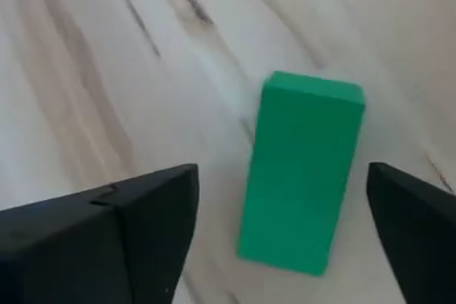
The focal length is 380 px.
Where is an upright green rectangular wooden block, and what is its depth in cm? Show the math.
Pixel: (299, 172)
Opposite edges: (250, 165), (347, 181)
Size in pixels = sqrt((347 - 250)^2 + (181 - 165)^2) = 98 px
Real size: about 2.9 cm
Distance = focal length * real size / size in pixels = 380 * 2.9 / 98 = 11.2 cm
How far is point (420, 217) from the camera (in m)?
0.078
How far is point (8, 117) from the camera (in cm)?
14.6
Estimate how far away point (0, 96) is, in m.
0.148
